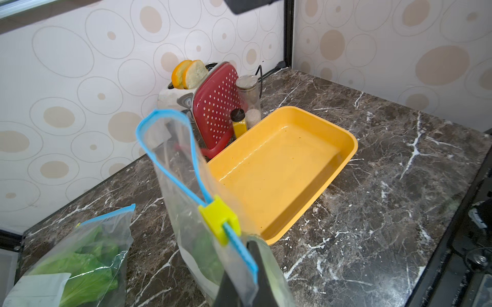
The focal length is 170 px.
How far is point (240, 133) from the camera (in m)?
0.535
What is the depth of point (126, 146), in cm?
61.1
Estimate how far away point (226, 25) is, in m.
0.630
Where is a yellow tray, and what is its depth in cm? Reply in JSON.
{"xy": [277, 167], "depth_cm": 49.0}
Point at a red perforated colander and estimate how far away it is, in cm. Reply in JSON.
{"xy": [216, 99], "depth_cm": 48.6}
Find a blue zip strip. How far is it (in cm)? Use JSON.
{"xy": [98, 219], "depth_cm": 43.3}
